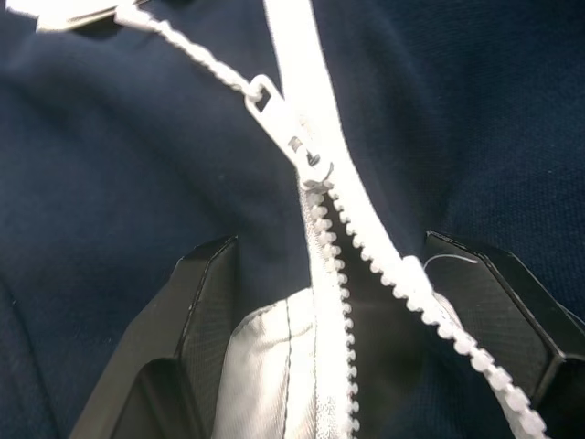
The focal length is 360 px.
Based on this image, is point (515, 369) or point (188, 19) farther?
point (188, 19)

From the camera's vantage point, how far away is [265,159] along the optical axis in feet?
0.332

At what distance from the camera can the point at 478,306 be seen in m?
0.077

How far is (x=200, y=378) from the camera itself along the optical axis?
0.067m

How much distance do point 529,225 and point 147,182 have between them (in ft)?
0.332

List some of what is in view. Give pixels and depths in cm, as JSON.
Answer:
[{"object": "slider", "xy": [305, 155], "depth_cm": 9.5}]

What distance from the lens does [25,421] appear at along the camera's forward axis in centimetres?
7.5

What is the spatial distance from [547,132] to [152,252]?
0.106 meters

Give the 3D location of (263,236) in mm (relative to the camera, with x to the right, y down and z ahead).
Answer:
(-8, 4, 100)

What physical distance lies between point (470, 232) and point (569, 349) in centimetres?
4.0

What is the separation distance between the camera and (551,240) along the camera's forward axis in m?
0.082

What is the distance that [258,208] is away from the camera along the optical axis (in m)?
0.100

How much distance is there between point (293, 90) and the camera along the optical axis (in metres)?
0.104

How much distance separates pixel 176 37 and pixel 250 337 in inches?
3.73

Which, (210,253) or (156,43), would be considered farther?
(156,43)

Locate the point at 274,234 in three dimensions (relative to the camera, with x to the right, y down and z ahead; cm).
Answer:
(-0.5, 0.4, 9.9)

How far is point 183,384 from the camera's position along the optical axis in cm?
6.0
